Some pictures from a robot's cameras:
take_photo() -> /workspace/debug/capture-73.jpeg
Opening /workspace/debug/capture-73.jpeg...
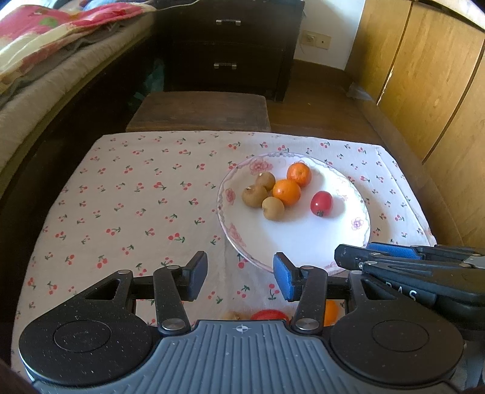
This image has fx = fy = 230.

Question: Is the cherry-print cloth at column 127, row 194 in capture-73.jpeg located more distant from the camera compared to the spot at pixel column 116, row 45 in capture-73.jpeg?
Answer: No

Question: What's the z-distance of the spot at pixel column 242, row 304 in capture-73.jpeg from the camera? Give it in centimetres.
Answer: 21.3

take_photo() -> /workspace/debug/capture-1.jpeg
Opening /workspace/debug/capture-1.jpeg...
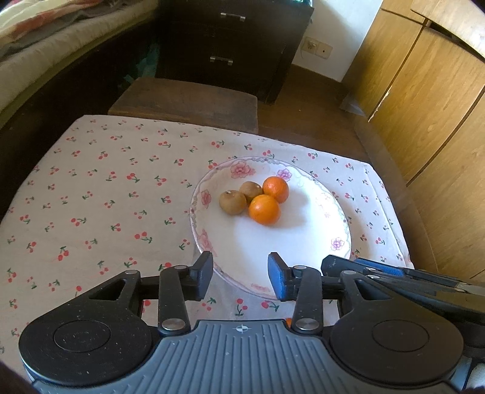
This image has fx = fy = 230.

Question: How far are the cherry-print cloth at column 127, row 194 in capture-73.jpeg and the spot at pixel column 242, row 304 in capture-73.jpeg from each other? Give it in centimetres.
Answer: 20.7

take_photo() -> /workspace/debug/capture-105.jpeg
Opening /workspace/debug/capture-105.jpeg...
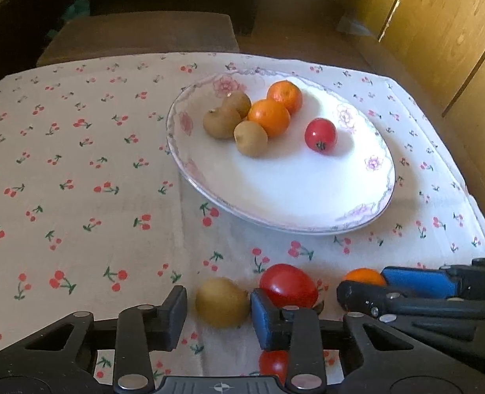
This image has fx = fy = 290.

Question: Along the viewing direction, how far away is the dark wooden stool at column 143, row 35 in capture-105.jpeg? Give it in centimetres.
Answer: 35.4

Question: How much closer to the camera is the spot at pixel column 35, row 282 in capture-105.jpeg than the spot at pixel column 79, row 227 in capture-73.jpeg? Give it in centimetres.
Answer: 8.9

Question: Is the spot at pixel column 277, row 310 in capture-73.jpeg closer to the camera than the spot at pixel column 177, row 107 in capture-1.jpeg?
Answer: Yes

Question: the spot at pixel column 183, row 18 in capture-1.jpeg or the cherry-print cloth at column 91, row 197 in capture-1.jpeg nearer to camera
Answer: cherry-print cloth at column 91, row 197 in capture-1.jpeg

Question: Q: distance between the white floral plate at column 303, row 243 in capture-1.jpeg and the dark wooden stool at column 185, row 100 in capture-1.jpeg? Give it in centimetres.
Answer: 33.2

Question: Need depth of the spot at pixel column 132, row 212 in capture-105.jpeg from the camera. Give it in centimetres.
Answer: 19.5

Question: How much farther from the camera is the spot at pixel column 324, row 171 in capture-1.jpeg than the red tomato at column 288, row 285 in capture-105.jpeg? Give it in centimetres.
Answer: 21.4

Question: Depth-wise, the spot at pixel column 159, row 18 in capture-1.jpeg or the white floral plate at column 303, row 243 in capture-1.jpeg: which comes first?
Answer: white floral plate at column 303, row 243 in capture-1.jpeg

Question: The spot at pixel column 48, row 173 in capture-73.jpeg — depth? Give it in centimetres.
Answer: 26.3

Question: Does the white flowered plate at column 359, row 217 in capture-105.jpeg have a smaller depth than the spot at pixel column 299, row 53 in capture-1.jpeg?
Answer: Yes

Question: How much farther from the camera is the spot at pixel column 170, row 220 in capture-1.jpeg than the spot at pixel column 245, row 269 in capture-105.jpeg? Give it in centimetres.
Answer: 5.6

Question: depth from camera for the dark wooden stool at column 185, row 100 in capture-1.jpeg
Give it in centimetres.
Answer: 39.3

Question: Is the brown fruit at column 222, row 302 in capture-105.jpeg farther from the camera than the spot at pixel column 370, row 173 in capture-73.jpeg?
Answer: No

